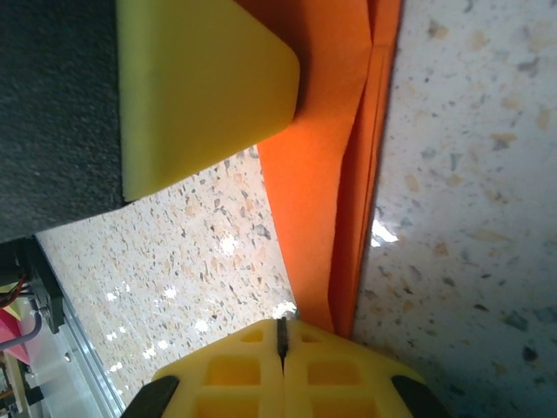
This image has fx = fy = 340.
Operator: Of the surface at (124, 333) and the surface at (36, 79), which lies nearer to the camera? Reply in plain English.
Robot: The surface at (36, 79), I think.
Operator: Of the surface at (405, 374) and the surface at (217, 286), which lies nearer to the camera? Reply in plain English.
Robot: The surface at (405, 374), I think.
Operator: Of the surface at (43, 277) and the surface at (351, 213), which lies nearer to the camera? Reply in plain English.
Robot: The surface at (351, 213), I think.
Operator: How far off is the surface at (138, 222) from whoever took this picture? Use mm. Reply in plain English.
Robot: Its depth is about 153 millimeters.
